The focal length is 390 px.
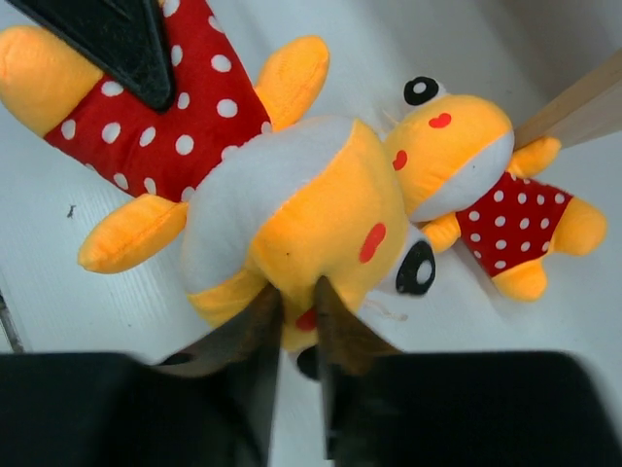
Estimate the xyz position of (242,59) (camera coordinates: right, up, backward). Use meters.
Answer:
(-0.069, 0.174, -0.376)

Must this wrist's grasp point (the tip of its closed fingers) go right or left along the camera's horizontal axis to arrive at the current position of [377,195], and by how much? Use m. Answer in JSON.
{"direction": "right", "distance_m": 0.032}

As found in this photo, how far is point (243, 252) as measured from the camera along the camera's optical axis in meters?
0.145

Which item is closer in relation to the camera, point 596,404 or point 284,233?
point 596,404

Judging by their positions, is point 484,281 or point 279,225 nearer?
point 279,225

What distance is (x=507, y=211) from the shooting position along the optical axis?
0.296 m

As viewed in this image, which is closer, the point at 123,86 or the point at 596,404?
the point at 596,404

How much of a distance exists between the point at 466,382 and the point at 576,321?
0.398m

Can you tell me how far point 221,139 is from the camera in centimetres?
15.6

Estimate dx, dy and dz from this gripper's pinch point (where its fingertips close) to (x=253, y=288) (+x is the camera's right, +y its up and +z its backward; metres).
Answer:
(-0.018, -0.001, -0.003)

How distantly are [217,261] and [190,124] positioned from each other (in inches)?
2.28

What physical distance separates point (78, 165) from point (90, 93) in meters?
0.221

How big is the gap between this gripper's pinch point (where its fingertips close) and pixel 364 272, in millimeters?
33

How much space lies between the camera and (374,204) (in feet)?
0.514

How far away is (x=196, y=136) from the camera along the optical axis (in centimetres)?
15.7

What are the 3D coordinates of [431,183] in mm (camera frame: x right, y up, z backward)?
(89, 39, -286)

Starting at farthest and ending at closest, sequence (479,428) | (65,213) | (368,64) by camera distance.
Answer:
(368,64) > (65,213) > (479,428)

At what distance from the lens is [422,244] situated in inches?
7.65

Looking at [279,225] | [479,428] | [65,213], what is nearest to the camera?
[479,428]

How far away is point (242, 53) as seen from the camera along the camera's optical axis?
1.237 feet

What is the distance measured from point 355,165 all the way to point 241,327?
8.3 cm

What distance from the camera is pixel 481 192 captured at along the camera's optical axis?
0.953 ft

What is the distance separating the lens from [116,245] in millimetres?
150

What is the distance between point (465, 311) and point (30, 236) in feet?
1.279

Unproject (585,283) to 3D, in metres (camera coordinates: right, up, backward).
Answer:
(0.257, -0.044, -0.358)

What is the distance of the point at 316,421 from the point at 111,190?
271 millimetres

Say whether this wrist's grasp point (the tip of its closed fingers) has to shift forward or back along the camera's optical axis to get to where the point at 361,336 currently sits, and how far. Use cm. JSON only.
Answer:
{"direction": "back", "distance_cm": 6.2}
